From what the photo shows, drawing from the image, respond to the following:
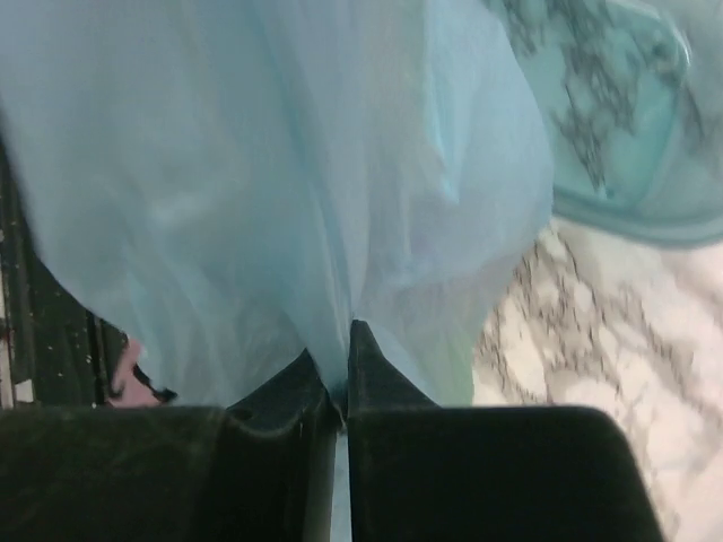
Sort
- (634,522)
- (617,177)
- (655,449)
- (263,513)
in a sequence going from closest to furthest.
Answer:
1. (634,522)
2. (263,513)
3. (655,449)
4. (617,177)

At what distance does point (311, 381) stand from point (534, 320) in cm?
27.6

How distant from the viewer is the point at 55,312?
342 millimetres

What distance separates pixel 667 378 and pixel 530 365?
10.1 cm

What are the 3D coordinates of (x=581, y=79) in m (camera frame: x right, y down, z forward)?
(0.175, -0.157, 0.354)

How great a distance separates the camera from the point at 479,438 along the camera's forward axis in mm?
32

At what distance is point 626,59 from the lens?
0.356 metres

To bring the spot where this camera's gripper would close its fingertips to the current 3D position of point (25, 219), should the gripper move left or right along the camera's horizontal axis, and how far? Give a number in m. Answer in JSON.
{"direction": "left", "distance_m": 0.266}

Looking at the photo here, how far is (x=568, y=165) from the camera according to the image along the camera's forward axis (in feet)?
1.135

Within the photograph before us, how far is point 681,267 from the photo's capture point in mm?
334

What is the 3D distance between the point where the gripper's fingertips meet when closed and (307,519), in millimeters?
84

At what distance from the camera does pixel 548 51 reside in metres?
0.358

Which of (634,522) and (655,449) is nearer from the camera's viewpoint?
(634,522)

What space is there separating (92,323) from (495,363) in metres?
0.311

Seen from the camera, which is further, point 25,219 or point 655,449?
point 25,219

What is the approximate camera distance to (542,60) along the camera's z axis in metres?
0.357

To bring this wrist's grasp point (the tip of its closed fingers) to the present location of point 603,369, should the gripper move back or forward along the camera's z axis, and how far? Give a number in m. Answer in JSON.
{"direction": "forward", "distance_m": 0.177}

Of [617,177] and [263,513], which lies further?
[617,177]

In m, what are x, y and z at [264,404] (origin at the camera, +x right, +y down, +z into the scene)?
(-0.018, 0.024, 0.081)

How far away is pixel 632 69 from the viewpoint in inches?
13.96

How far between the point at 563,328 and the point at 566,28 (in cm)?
24.5

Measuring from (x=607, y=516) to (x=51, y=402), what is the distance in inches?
15.90

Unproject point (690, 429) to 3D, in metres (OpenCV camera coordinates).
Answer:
(0.237, 0.114, 0.319)

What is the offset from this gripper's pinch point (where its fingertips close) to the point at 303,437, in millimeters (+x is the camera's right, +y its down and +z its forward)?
(-2, 3, -88)

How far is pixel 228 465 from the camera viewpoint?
3.9 cm

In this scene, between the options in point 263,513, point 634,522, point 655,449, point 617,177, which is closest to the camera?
point 634,522

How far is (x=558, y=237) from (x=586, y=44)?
16.4 cm
